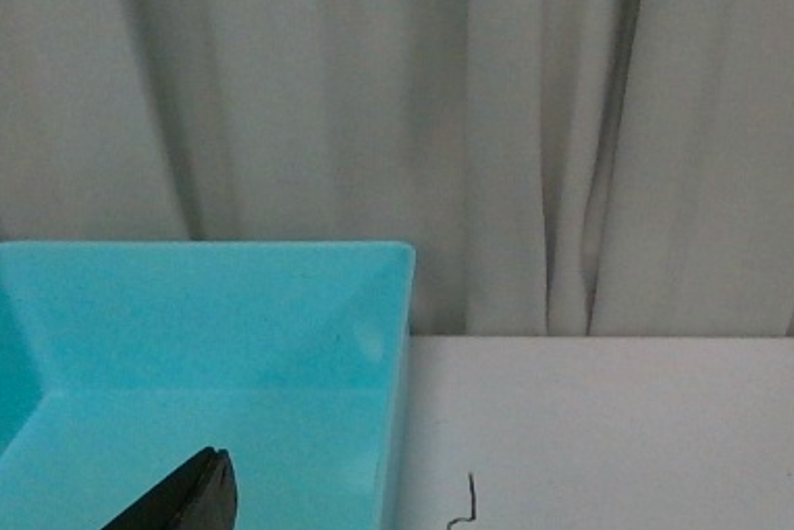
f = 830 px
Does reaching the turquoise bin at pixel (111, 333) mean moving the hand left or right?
left
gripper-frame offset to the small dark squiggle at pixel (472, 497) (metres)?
left: 0.013 m / down: 0.254 m / forward: 0.249 m
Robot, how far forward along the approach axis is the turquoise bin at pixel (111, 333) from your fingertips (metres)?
roughly 0.328 m
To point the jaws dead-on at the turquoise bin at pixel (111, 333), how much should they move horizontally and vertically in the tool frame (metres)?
left: 0.226 m / down: 0.201 m
